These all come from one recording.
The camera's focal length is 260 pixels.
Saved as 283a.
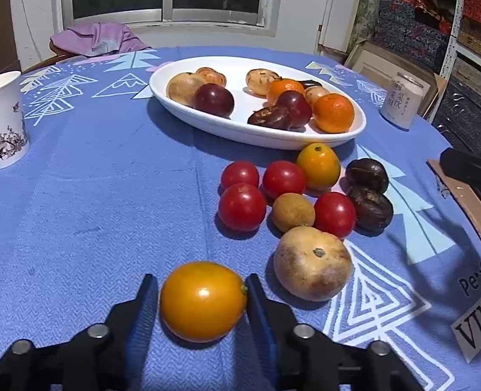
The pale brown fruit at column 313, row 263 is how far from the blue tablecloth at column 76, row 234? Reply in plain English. My estimate is 14.2 centimetres.
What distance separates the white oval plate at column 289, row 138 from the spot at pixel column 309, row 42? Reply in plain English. Close to 149.3 centimetres.
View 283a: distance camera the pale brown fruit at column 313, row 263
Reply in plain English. Approximately 12.7 centimetres.
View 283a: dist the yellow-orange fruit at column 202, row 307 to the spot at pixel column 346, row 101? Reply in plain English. Around 25.5 centimetres.
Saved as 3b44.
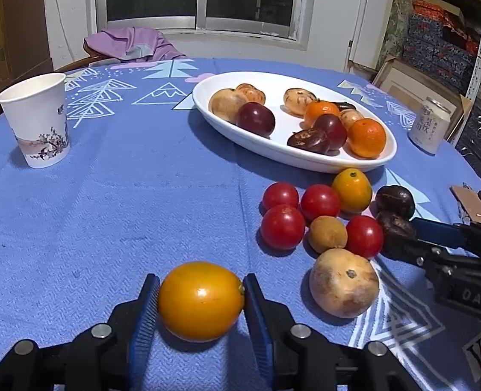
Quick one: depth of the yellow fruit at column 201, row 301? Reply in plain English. It's 9.6 centimetres away.
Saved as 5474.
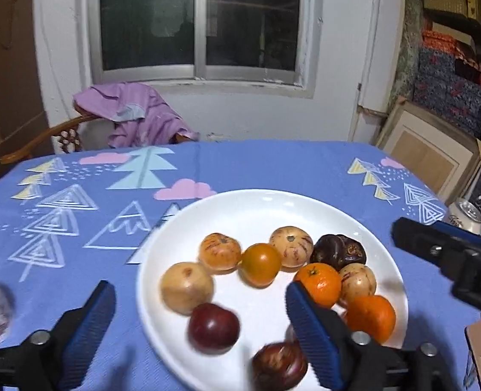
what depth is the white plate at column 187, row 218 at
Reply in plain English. About 27.3 centimetres from the camera.
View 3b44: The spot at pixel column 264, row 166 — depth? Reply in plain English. Around 24.8 centimetres.
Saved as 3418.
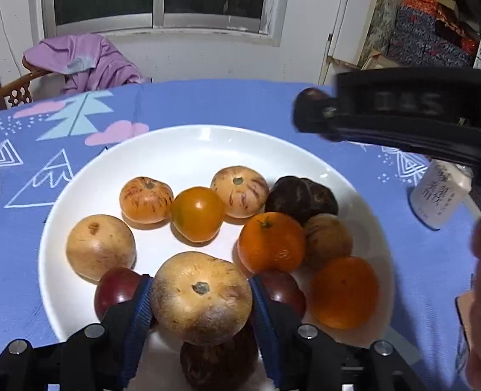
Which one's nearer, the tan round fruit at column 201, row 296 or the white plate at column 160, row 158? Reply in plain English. Closer: the tan round fruit
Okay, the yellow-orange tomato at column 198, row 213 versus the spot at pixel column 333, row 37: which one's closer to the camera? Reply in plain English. Closer: the yellow-orange tomato at column 198, row 213
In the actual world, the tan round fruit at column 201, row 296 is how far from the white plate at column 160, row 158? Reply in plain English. Looks like 16.7 centimetres.
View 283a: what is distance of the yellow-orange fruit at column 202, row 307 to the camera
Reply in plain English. Looks like 9.6 centimetres.
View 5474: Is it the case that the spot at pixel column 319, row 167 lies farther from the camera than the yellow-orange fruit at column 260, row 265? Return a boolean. true
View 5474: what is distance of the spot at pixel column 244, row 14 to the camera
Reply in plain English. 110.9 centimetres from the camera.
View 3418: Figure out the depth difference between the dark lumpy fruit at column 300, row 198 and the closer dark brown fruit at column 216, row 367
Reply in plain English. Around 8.5 centimetres deeper.
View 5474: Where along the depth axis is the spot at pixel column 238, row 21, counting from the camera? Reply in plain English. It's about 112.5 centimetres away.
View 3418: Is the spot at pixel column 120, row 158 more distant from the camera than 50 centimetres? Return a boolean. false
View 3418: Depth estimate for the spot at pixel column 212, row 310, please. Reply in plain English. Estimated at 9.2 centimetres.
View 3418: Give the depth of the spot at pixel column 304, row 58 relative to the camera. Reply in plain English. 123.3 centimetres.
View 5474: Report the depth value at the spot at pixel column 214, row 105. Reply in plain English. 123.5 centimetres from the camera.
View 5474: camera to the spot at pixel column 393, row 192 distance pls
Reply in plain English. Estimated at 43.3 centimetres.
